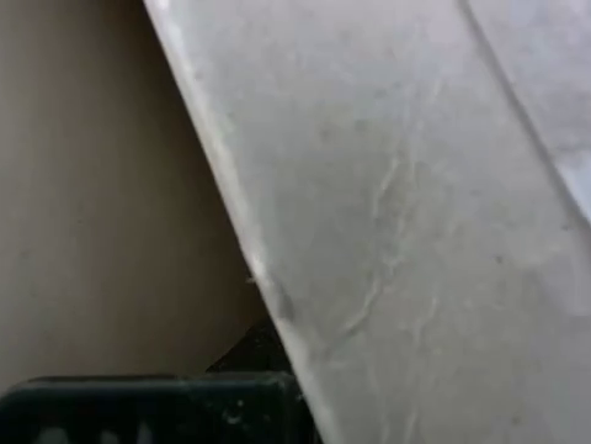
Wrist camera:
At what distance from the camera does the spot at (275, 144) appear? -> The spot at (275, 144) has a depth from the camera of 63 millimetres.
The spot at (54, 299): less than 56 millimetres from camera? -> no
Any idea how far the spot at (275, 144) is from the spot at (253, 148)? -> The segment joining the spot at (275, 144) and the spot at (253, 148) has a length of 4 millimetres.
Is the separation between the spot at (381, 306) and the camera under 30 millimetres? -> no
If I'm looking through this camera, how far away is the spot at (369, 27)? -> The distance between the lens and the spot at (369, 27) is 64 millimetres.
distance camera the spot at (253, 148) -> The spot at (253, 148) appears at a camera distance of 63 millimetres.
